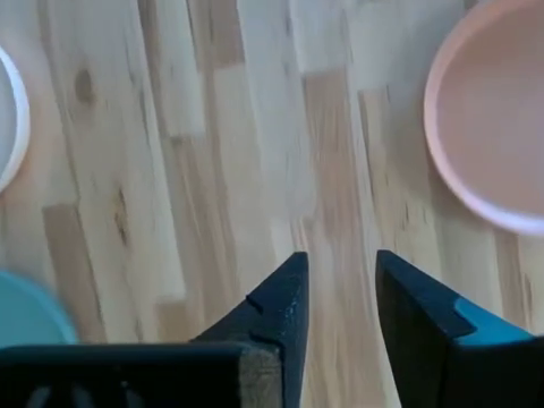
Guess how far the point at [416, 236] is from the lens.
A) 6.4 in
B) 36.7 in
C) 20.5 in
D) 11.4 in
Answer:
D
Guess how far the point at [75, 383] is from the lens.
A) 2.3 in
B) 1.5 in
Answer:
B
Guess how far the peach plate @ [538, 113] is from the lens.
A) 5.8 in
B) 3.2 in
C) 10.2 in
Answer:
C
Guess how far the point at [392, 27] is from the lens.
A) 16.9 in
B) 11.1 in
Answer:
B
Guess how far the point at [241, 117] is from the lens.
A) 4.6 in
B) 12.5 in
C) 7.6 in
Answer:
B
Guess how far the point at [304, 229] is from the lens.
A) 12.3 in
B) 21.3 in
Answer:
A
